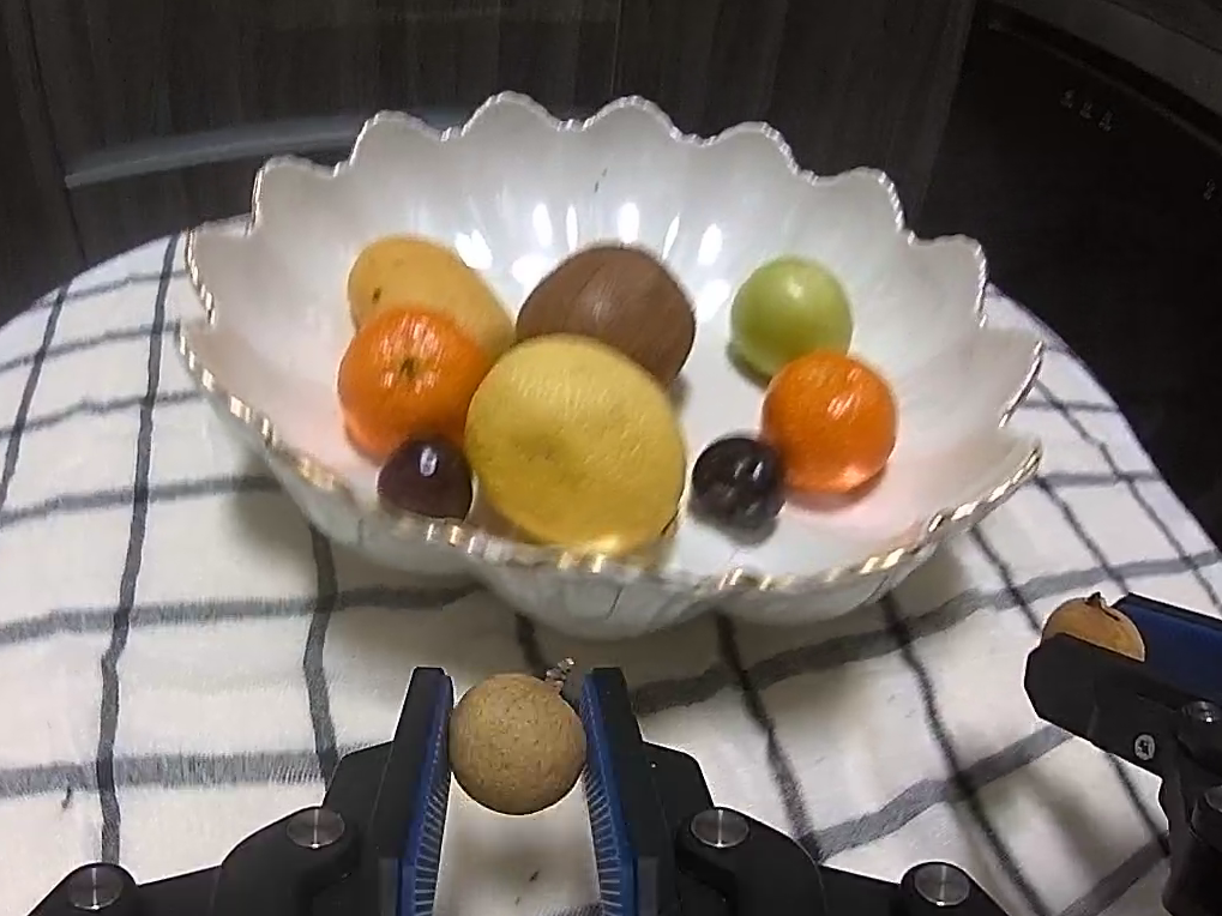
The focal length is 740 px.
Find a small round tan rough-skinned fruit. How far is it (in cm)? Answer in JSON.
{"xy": [519, 745], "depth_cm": 10.8}
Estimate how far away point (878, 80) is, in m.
0.673
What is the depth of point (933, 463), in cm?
20.9
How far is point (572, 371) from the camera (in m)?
0.185
